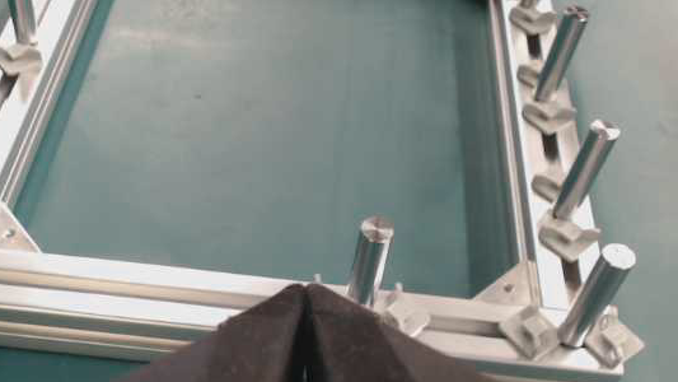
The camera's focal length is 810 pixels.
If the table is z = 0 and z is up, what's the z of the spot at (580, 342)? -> approximately 3.0 cm
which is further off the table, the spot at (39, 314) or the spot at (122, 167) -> the spot at (39, 314)
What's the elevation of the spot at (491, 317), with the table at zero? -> approximately 2.7 cm
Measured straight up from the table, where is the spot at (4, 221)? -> approximately 2.5 cm
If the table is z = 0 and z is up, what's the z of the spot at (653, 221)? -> approximately 0.0 cm
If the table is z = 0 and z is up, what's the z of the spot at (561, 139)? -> approximately 2.9 cm
